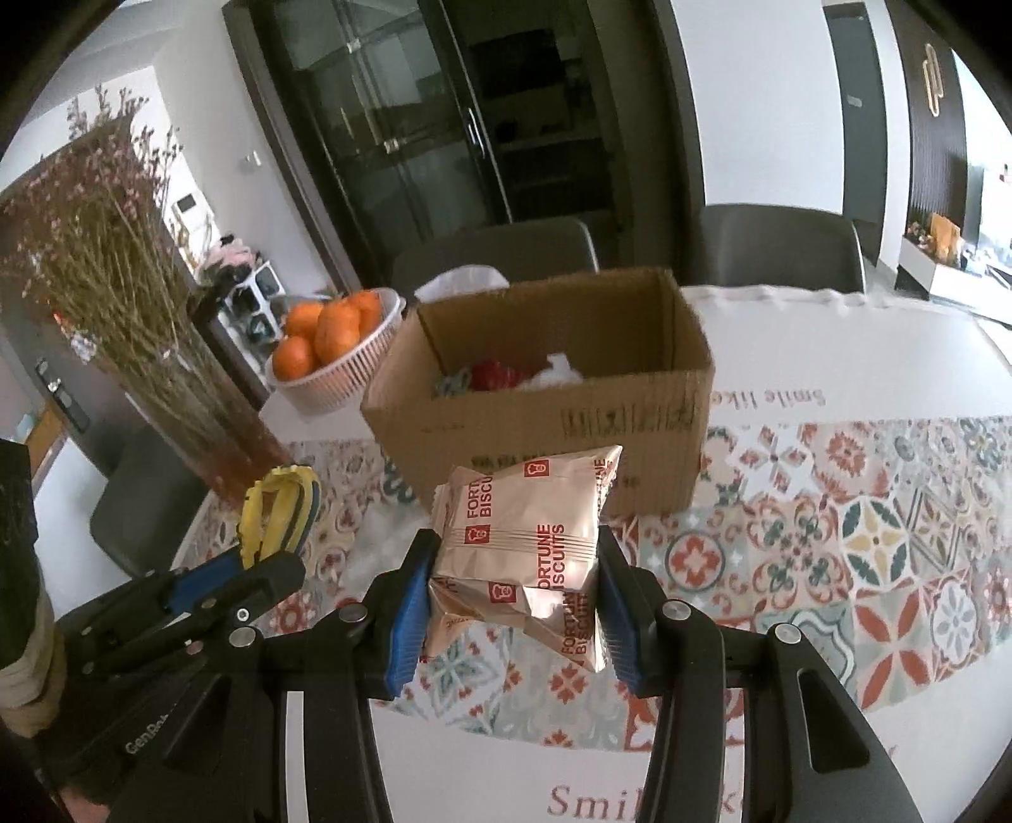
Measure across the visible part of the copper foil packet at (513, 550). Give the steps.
Physical span ≈ 4.0 cm
Endpoints: (442, 545), (596, 557)
Span in pixels = √((596 − 442)² + (557 − 545)²) = 154 px
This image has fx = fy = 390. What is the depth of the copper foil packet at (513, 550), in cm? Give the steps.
Depth = focal length × physical span ÷ span in pixels = 390 × 4.0 ÷ 154 = 10.1 cm
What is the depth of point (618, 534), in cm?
30.9
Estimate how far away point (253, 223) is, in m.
1.321
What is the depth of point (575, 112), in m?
2.282
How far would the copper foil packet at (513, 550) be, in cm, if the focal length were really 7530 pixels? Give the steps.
Depth = focal length × physical span ÷ span in pixels = 7530 × 4.0 ÷ 154 = 195.6 cm
